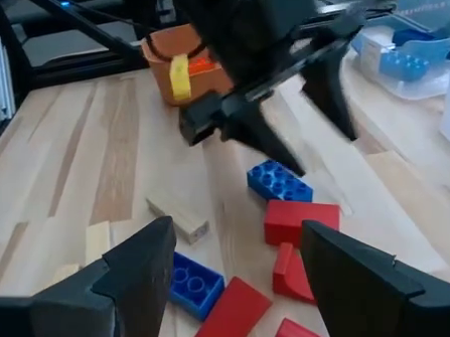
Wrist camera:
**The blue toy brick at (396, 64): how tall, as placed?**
~2.1 inches

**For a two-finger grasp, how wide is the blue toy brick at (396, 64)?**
~1.3 inches

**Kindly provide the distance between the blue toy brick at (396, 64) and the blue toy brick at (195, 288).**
~15.4 inches

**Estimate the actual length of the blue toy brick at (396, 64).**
~2.4 inches

